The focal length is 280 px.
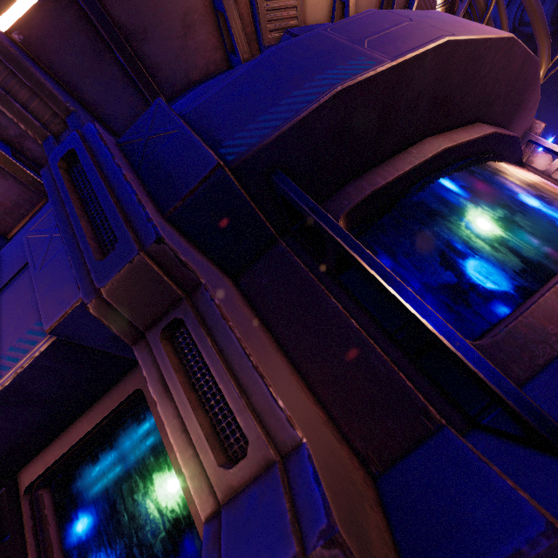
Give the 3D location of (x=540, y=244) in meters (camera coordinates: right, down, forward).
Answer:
(1.64, -0.22, 1.75)

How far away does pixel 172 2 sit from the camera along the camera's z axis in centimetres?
202

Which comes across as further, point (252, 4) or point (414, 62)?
point (252, 4)

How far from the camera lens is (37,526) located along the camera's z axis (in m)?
1.93

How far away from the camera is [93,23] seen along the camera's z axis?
1.89 meters

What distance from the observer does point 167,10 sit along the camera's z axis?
2027 mm

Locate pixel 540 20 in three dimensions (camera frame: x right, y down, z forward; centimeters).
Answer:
(487, -482, 520)

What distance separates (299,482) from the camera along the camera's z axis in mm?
721

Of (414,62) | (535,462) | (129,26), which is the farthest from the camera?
(129,26)

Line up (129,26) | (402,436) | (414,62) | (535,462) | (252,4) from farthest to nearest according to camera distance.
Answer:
(252,4) → (129,26) → (414,62) → (402,436) → (535,462)

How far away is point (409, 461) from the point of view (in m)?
1.10

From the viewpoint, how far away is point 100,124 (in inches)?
83.7

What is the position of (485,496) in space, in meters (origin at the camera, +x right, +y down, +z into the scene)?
(0.56, 0.59, 0.75)

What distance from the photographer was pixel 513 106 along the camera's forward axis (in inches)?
104

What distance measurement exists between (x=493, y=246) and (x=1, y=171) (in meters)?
3.51

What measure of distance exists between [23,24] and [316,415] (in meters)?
2.87

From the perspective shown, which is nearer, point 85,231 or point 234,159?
point 85,231

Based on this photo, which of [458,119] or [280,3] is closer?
[458,119]

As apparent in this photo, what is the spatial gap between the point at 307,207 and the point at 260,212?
0.92 ft

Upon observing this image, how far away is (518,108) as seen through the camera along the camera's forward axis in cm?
274

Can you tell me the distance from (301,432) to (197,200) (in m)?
1.05

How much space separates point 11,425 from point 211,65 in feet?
9.75

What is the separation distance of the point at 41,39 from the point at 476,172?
322 centimetres
